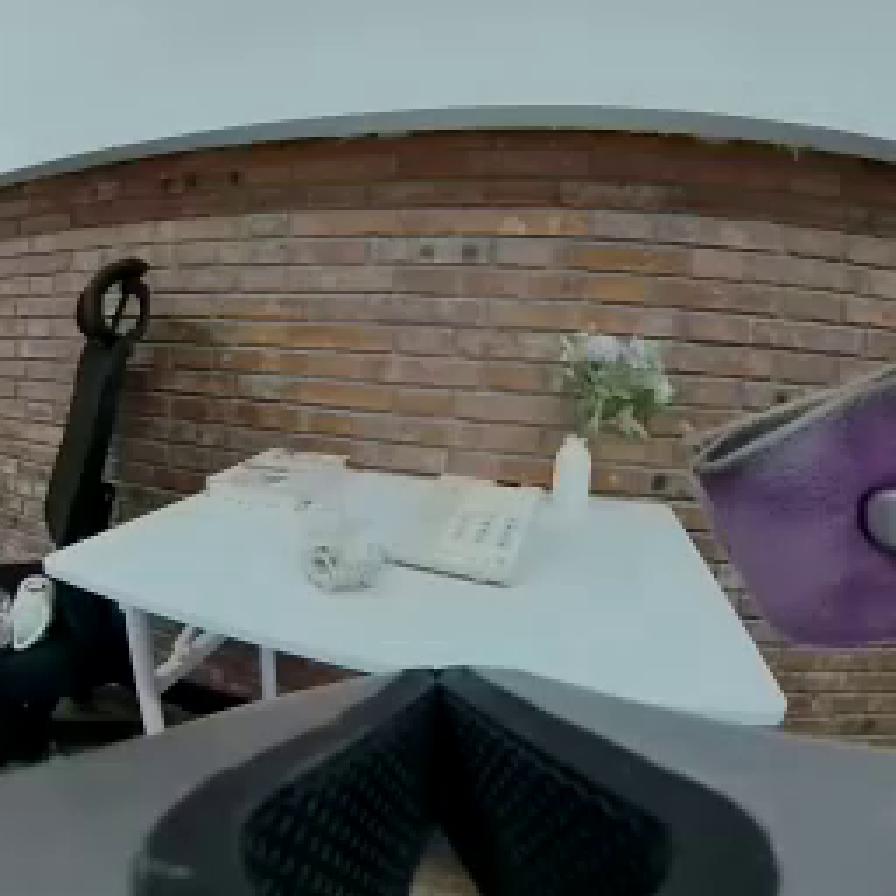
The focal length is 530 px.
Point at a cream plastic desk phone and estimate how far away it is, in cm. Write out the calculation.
Pixel: (470, 526)
Endpoints: (414, 515), (524, 538)
Span in pixels = sqrt((524 - 414)^2 + (538 - 515)^2) = 112 px
Real span: about 14.9 cm
Depth = focal length * real span / span in pixels = 530 * 14.9 / 112 = 70.5 cm
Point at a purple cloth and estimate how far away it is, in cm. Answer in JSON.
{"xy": [789, 474], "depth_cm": 19.9}
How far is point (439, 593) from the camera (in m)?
0.58
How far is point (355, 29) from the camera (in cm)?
84.7
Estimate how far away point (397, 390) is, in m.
1.05
